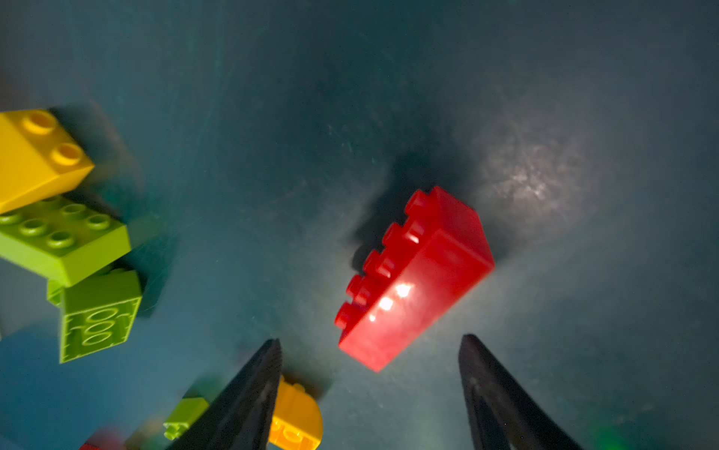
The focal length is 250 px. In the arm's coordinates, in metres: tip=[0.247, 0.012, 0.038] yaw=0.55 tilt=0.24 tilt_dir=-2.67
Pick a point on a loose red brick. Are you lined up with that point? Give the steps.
Loose red brick: at (416, 280)
Where the gripper would land: (372, 359)
Error right in the picture ≈ 0.013 m
Error up in the picture ≈ 0.038 m
Picture right, in the arm's axes = (cos(yaw), sin(yaw)) = (cos(0.55), sin(0.55)) = (0.853, 0.523)
Picture up, in the arm's axes = (-sin(yaw), cos(yaw)) = (-0.523, 0.853)
Move = error right × picture right + error up × picture up = 0.013 × (0.853, 0.523) + 0.038 × (-0.523, 0.853) = (-0.009, 0.039) m
New position = tip + move = (0.247, 0.012) + (-0.009, 0.039) = (0.238, 0.051) m
Distance to move = √((-0.009)² + 0.039²) = 0.040 m
Lined up (within 0.02 m)? 0.040 ≥ 0.02, so no
